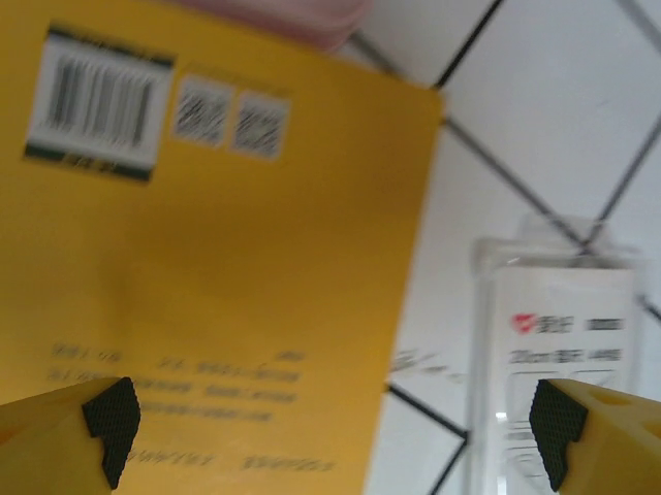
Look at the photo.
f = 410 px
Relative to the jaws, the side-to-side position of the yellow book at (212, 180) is 0.037 metres left.
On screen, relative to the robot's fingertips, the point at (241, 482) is lower.
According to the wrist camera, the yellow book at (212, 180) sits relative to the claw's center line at 0.036 metres up.
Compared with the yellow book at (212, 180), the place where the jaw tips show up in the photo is lower.
